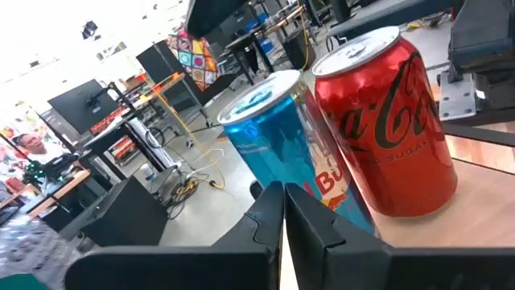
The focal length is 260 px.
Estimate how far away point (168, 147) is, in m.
4.509
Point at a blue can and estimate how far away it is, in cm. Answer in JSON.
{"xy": [273, 137], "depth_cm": 12.9}
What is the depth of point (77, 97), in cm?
263.4
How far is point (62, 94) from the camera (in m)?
2.503
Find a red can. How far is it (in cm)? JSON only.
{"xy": [386, 130], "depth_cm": 14.9}
